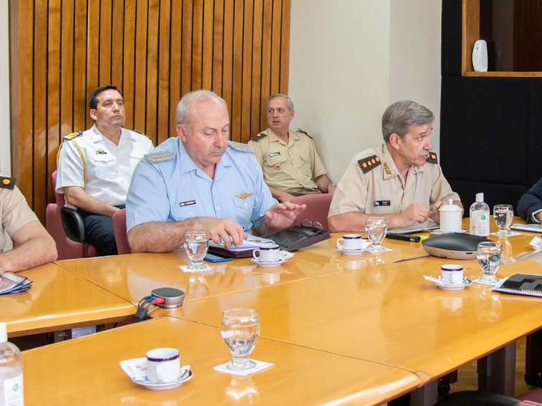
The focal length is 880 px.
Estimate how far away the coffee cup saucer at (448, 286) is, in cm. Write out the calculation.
Endpoints: (426, 281), (471, 282)
True span ≈ 15.8 cm
Span in the image = √((471 − 426)² + (282 − 281)²) = 45 px
Distance = focal length × true span / span in the image = 880 × 15.8 / 45 = 309.0 cm
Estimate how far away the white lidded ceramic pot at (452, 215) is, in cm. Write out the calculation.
Endpoints: (450, 198), (450, 232)
True span ≈ 16.7 cm
Span in the image = 232 − 198 = 34 px
Distance = focal length × true span / span in the image = 880 × 16.7 / 34 = 432.2 cm
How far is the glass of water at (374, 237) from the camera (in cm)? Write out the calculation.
Endpoints: (375, 217), (375, 252)
True span ≈ 15.0 cm
Span in the image = 252 − 217 = 35 px
Distance = focal length × true span / span in the image = 880 × 15.0 / 35 = 377.1 cm
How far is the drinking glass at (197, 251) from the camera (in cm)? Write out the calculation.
Endpoints: (195, 231), (198, 271)
True span ≈ 15.1 cm
Span in the image = √((198 − 195)² + (271 − 231)²) = 40 px
Distance = focal length × true span / span in the image = 880 × 15.1 / 40 = 332.2 cm
